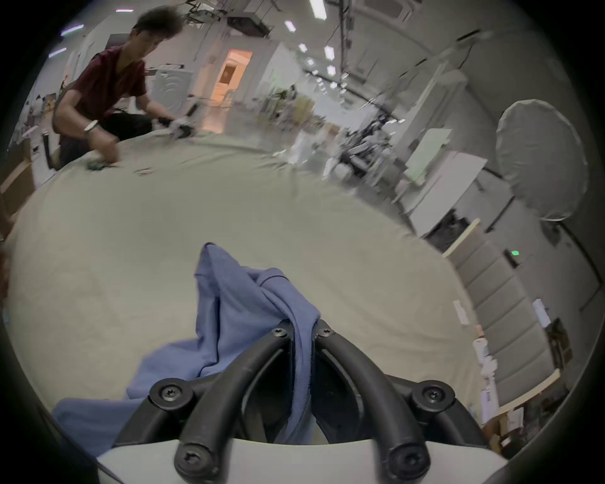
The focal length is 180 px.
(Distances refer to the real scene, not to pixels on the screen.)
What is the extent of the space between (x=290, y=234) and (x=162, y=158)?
1.677 feet

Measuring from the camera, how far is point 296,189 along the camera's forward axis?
26.33 inches

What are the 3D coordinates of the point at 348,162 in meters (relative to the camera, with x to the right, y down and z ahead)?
(0.967, -1.719, 3.517)

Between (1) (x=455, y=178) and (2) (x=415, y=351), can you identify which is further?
(1) (x=455, y=178)

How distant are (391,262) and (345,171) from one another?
107.68 inches

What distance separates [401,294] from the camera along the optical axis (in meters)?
0.50

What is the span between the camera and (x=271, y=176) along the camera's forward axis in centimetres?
65.7

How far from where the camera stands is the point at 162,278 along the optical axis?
8.96 inches

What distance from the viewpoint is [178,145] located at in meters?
0.54

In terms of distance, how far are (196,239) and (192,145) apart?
21.44 inches

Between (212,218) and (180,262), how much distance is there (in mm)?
138

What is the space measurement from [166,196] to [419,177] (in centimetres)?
408.4

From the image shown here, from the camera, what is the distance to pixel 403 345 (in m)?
0.35

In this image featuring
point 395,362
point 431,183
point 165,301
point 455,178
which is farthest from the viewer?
point 431,183

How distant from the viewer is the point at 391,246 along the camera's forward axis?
717 mm

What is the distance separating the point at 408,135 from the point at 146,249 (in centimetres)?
627.3

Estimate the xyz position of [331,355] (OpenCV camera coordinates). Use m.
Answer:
(0.013, 0.052, 0.071)

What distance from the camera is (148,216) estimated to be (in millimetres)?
284

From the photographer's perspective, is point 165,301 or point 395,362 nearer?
point 165,301

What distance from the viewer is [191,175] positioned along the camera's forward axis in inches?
17.41

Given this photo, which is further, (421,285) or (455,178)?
(455,178)

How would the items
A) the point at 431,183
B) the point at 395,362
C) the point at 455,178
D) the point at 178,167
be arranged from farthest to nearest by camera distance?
the point at 431,183, the point at 455,178, the point at 178,167, the point at 395,362

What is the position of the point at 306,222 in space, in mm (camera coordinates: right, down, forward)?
(11, -60, 530)
